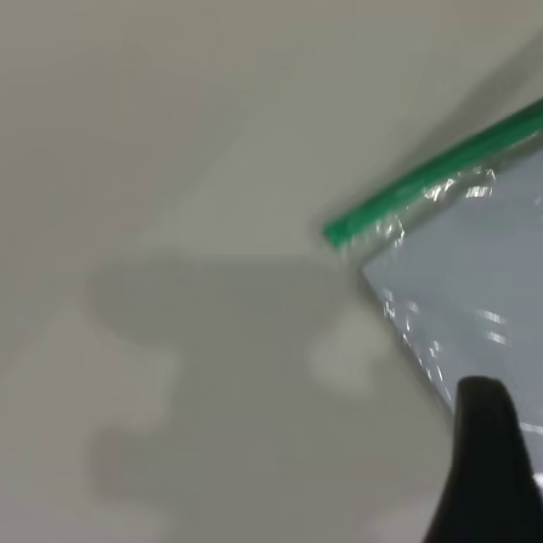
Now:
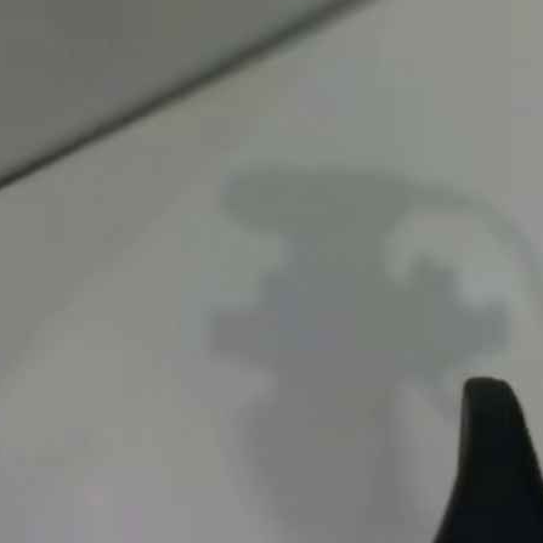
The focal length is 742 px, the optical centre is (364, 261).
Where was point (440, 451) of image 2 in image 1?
[97, 472]
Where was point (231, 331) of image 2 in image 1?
out of view
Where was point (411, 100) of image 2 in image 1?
out of view
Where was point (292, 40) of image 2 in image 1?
out of view
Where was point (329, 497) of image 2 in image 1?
out of view
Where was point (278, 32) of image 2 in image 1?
out of view
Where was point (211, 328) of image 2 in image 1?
out of view
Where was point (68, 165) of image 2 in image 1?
out of view
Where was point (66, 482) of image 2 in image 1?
out of view
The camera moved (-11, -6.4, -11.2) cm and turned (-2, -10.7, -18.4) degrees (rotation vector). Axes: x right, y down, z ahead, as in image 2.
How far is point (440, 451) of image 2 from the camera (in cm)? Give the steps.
Match in image 1: (97, 472)
Lens distortion: small
Corrected for the turn = (97, 472) rotated by (2, 10.7, 18.4) degrees = (200, 366)
Disparity in x = 200 - 440 = -240 px
Pixels from centre = 200 - 364 = -164 px
Depth = (focal length * move right - pixels from centre * move ahead) / disparity = (742 * (-11) - (-164) * (-11.2)) / (-240) = (-8162 - 1836.8) / (-240) = -9998.8 / (-240) = 41.7 cm
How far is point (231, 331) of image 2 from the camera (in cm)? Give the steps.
Match in image 1: out of view, so can't triangulate
Depth by eye ≈ 42.4 cm
